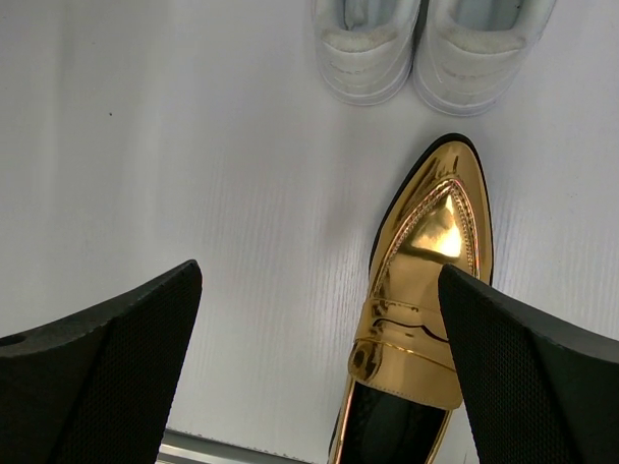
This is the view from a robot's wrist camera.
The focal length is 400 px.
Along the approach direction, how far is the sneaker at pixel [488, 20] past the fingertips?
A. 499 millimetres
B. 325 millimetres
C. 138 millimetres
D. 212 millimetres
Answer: D
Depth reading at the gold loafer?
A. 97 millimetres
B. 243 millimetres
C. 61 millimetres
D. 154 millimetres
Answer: B
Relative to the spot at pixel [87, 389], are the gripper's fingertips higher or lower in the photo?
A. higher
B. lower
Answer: A
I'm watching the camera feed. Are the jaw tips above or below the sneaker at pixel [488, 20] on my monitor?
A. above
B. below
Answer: B
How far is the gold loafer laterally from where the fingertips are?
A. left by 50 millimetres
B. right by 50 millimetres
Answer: B
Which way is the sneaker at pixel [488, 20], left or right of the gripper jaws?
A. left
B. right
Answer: B
